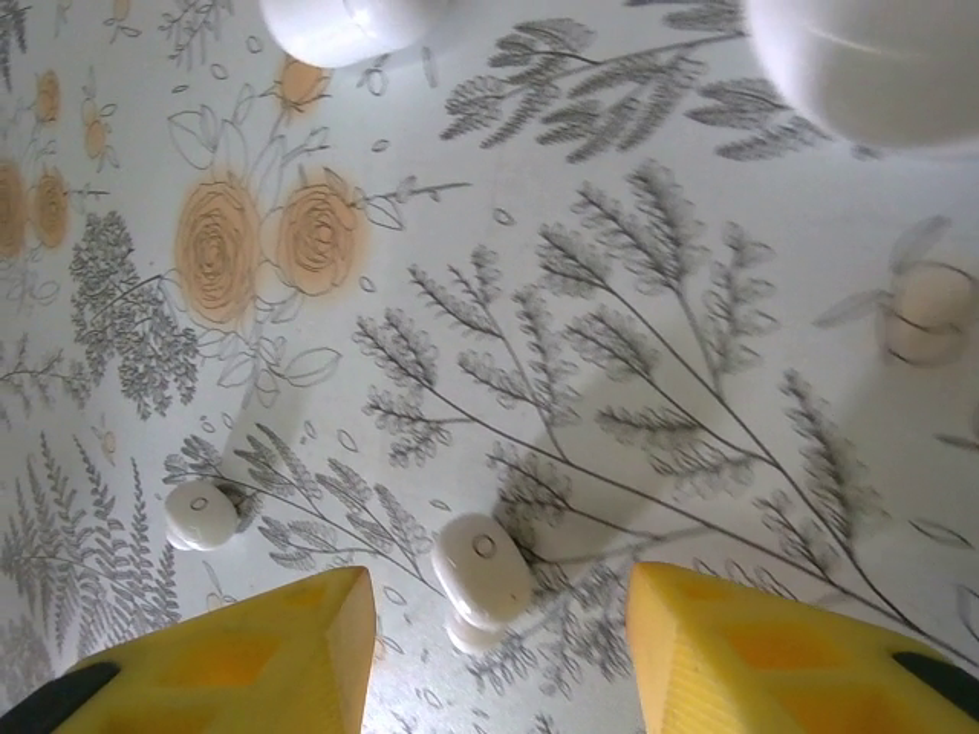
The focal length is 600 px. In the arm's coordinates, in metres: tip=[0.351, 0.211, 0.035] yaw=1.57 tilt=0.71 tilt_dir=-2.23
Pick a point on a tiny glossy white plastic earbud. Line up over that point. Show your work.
Tiny glossy white plastic earbud: at (202, 516)
Spot straight below the gripper: (564, 554)
Error right in the image ≈ -0.101 m
Error up in the image ≈ -0.005 m (measured parallel to the ground, though from here the point appears above the landing spot)
Image right, in the arm's axes = (cos(yaw), sin(yaw)) = (cos(1.57), sin(1.57)) = (0.001, 1.000)
Image up, in the arm's axes = (-sin(yaw), cos(yaw)) = (-1.000, 0.001)
Move = error right × image right + error up × image up = -0.101 × (0.001, 1.000) + (-0.005) × (-1.000, 0.001) = (0.005, -0.101) m
New position = tip + move = (0.351, 0.211) + (0.005, -0.101) = (0.356, 0.110) m
Length of the move = √(0.005² + (-0.101)²) = 0.101 m
Lined up to begin with (within 0.02 m)? 0.101 ≥ 0.02, so no
